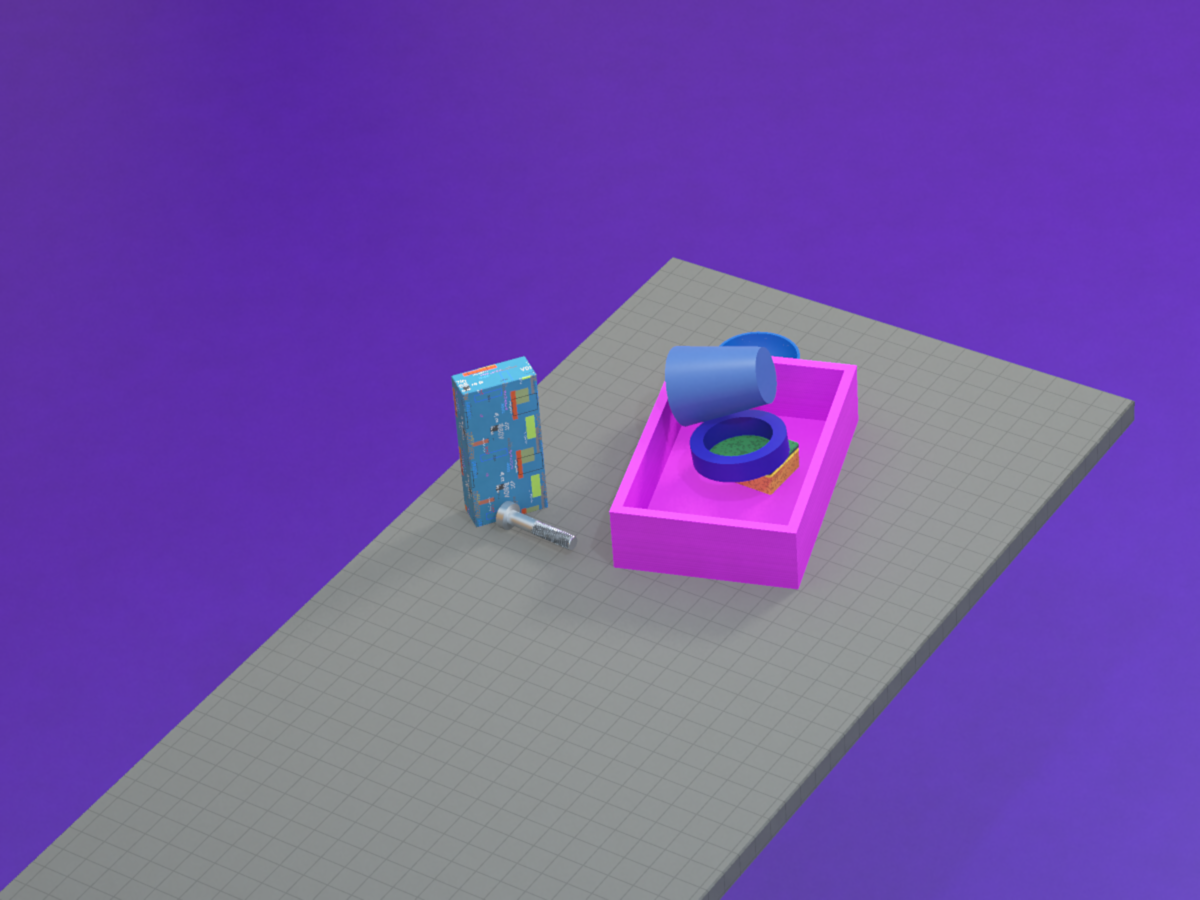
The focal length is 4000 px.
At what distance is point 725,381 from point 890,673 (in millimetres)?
396

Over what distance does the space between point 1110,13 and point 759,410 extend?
2.134 meters

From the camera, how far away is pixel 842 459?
4.339m

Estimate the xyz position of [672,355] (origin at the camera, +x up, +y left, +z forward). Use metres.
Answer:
(0.101, -0.078, 4.293)

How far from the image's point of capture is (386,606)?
4.198 m

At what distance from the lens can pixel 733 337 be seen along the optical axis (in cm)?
448.9

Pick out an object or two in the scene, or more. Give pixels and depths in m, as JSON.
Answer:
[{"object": "box", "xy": [499, 439], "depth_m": 4.239}]

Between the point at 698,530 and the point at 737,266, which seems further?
the point at 737,266

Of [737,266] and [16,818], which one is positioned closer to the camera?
[16,818]

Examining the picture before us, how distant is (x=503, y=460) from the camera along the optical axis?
4.257 meters

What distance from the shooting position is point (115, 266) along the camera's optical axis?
5.865 metres

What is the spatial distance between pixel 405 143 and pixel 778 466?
6.380 ft

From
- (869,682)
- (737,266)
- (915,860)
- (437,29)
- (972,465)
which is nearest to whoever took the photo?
(869,682)

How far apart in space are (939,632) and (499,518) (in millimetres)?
495

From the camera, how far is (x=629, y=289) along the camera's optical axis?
5.736 metres

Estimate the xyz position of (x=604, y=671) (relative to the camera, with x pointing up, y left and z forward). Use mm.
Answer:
(-227, -5, 4091)

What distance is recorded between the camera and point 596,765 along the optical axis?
3.977 metres

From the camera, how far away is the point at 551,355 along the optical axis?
5618 mm
